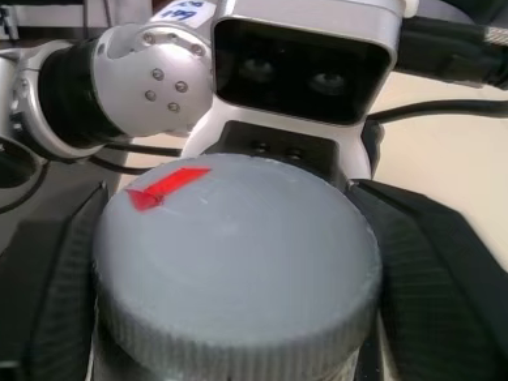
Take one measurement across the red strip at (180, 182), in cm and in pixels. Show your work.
True span: about 1.5 cm
Opposite edges: (132, 201), (207, 172)
Span in pixels = sqrt((207 - 132)^2 + (201 - 172)^2) = 80 px
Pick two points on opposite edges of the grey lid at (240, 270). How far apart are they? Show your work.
True span: about 4.3 cm
Opposite edges: (97, 270), (380, 270)
Span in pixels = 380 - 97 = 283 px
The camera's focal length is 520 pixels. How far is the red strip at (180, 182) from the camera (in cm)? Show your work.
Distance from the camera = focal length * true span / span in pixels = 520 * 1.5 / 80 = 9.8 cm
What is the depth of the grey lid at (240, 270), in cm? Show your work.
Distance from the camera = focal length * true span / span in pixels = 520 * 4.3 / 283 = 7.9 cm
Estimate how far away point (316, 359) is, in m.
0.070
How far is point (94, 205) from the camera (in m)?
0.087
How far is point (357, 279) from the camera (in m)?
0.077
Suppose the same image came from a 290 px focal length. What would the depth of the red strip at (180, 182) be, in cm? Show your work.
Distance from the camera = focal length * true span / span in pixels = 290 * 1.5 / 80 = 5.4 cm
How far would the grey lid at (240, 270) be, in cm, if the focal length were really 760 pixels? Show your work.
Distance from the camera = focal length * true span / span in pixels = 760 * 4.3 / 283 = 11.5 cm
